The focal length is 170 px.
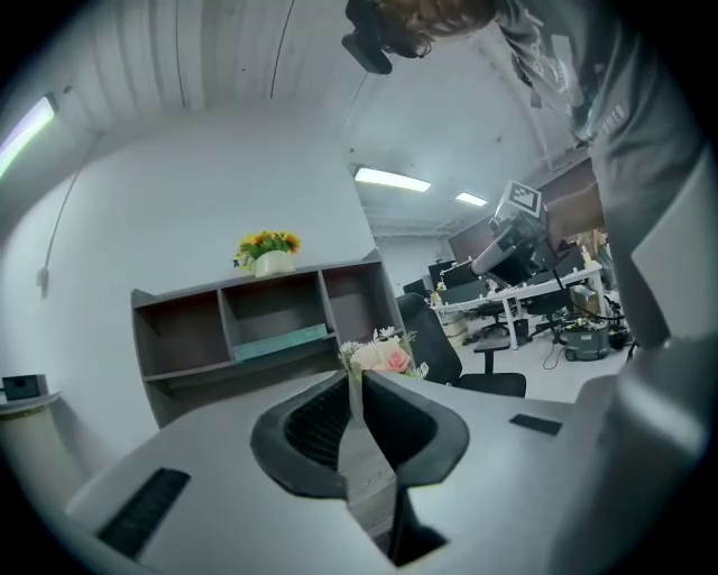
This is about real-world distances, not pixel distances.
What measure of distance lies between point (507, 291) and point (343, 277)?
205.5 cm

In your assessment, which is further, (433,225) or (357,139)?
(433,225)

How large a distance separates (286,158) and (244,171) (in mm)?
228

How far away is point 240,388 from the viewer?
0.41m

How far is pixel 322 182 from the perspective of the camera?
0.75 metres

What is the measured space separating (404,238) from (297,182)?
12.154 ft

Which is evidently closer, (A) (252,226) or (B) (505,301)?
(A) (252,226)

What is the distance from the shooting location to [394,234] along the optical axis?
368.1 cm

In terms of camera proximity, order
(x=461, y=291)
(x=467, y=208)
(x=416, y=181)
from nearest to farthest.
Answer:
(x=416, y=181)
(x=461, y=291)
(x=467, y=208)

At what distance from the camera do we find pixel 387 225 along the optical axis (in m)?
3.44

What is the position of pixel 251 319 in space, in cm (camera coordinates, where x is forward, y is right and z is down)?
(48.4, -33.4, 10.0)

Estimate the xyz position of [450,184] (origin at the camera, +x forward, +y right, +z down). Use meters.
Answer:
(2.461, 1.616, -1.795)

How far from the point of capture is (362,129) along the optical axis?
135.0 cm

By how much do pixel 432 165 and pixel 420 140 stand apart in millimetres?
541

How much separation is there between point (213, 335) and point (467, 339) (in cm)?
323.9

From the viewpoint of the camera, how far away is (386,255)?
3.68 meters

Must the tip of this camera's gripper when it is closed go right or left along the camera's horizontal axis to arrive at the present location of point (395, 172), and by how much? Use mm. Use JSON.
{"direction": "right", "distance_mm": 410}

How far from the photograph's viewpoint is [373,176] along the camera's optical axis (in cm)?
158.1

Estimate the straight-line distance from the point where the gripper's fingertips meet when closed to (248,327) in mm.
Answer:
508

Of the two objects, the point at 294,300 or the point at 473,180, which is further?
the point at 473,180

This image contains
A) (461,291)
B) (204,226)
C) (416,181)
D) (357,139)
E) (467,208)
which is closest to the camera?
(204,226)

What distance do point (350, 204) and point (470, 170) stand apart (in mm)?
2749

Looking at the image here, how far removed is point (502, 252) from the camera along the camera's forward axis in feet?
0.70

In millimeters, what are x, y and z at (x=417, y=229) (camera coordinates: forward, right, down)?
(3850, 1466, -1413)

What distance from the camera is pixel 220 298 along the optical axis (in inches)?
14.91

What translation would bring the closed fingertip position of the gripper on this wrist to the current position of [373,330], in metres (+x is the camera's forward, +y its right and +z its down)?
(0.536, 0.053, 0.113)

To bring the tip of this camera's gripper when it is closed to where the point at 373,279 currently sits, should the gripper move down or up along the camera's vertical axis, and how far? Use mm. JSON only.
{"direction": "up", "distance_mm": 89}
